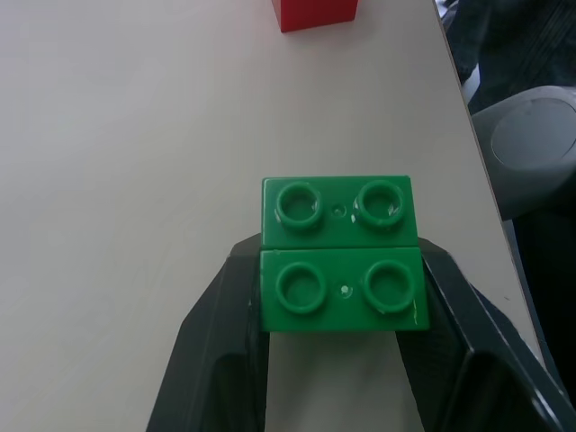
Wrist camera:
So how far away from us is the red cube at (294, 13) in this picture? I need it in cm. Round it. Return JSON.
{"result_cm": 14}

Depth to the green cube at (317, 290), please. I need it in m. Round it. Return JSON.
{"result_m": 0.07}

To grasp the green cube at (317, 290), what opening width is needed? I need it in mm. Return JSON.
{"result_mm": 17}

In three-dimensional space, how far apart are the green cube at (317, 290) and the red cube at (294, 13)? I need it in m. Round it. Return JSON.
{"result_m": 0.12}

